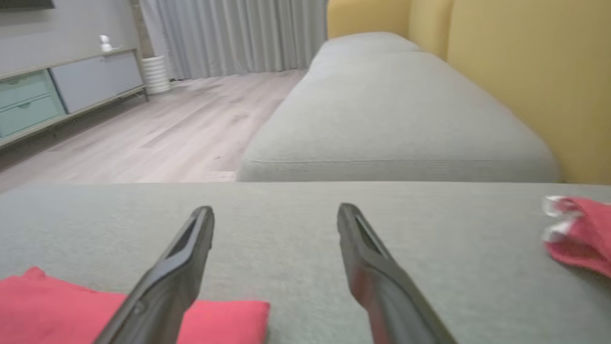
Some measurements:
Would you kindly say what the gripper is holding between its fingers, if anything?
The gripper isn't holding anything between its fingers.

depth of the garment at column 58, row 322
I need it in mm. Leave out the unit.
173

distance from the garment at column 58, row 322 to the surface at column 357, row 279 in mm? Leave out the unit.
204

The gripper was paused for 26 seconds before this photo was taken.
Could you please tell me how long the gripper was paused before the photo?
26 seconds

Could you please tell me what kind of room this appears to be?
A living room

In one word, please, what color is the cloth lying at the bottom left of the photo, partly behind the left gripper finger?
Red

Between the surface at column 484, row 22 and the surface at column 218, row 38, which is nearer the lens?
surface at column 484, row 22

